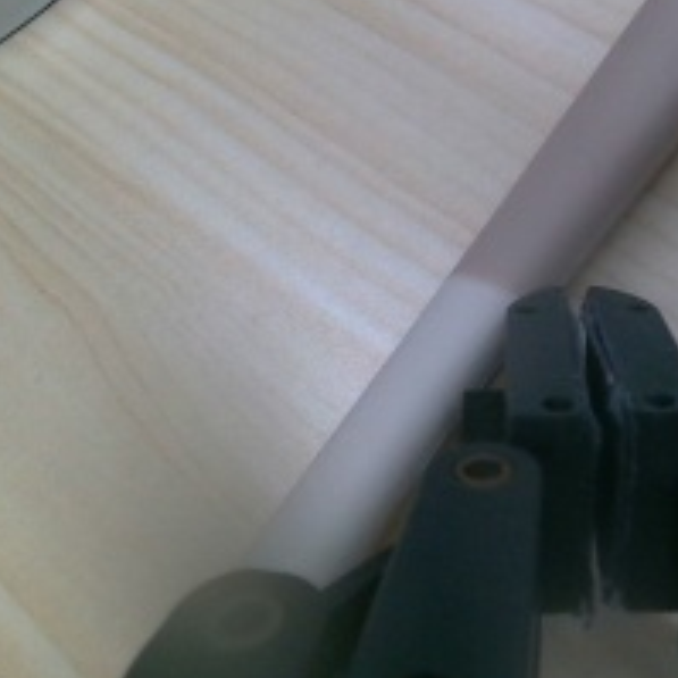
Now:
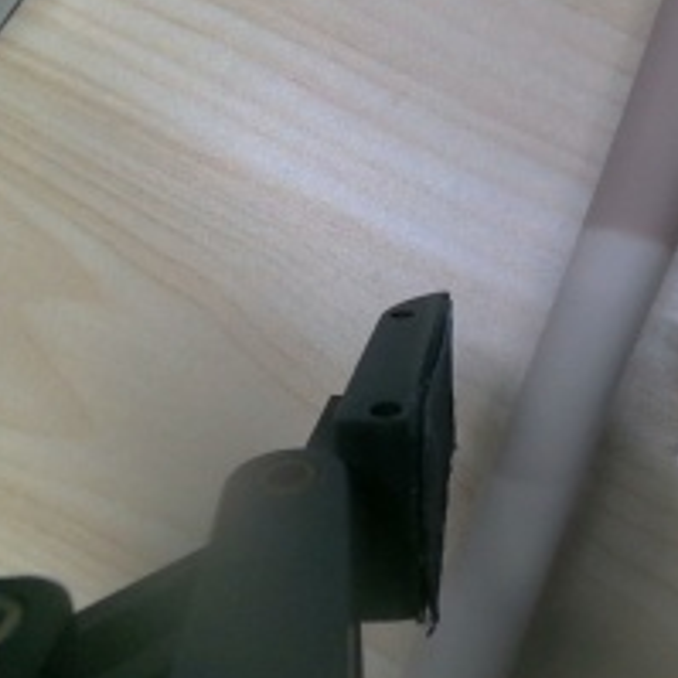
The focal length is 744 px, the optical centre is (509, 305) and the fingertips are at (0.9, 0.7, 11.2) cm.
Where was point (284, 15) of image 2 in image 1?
[242, 79]
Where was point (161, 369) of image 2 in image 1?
[11, 375]
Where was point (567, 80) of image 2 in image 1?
[484, 168]
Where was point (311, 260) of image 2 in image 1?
[196, 292]
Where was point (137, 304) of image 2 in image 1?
[12, 309]
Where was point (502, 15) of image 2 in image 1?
[437, 106]
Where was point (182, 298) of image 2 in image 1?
[57, 309]
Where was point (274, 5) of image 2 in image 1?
[235, 70]
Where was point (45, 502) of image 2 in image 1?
out of view
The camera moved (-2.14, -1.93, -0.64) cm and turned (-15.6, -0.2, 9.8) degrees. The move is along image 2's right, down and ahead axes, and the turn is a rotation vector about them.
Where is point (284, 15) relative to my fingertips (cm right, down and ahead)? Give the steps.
Same point in image 1: (242, 79)
Lens distortion: small
With the camera's turn undone = (242, 79) rotated by (15.6, 0.2, -9.8) degrees = (155, -109)
Shift in x = 155 − 284 = -129 px
Pixels from centre = 155 − 509 = -354 px
Depth = (focal length × move right − pixels from centre × move ahead) / shift = (744 × (-2.14) − (-354) × (-0.64)) / (-129) = (-1592.16 − 226.56) / (-129) = -1818.72 / (-129) = 14.1 cm
Right of the camera = (x − centre x) × depth / focal length = (284 − 509) × 14.1 / 744 = -4.3 cm
Down from the camera = (y − centre y) × depth / focal length = (15 − 305) × 14.1 / 744 = -5.5 cm
From the fingertips = (right, down, depth) − fingertips = (-4.3, -5.5, 14.1) − (0.9, 0.7, 11.2) = (-5.2, -6.2, 2.9) cm
If I closed now, would that point be between the fingertips? no
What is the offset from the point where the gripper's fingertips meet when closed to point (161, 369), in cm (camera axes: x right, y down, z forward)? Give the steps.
Same point in image 1: (11, 375)
Lens distortion: small
With the camera's turn undone = (11, 375) rotated by (15.6, 0.2, -9.8) degrees = (18, 256)
Shift in x = 18 − 161 = -143 px
Pixels from centre = 18 − 509 = -491 px
Depth = (focal length × move right − pixels from centre × move ahead) / shift = (744 × (-2.14) − (-491) × (-0.64)) / (-143) = (-1592.16 − 314.24) / (-143) = -1906.4 / (-143) = 13.3 cm
Right of the camera = (x − centre x) × depth / focal length = (161 − 509) × 13.3 / 744 = -6.2 cm
Down from the camera = (y − centre y) × depth / focal length = (369 − 305) × 13.3 / 744 = 1.1 cm
From the fingertips = (right, down, depth) − fingertips = (-6.2, 1.1, 13.3) − (0.9, 0.7, 11.2) = (-7.1, 0.4, 2.1) cm
If I closed now, would that point be between the fingertips? no
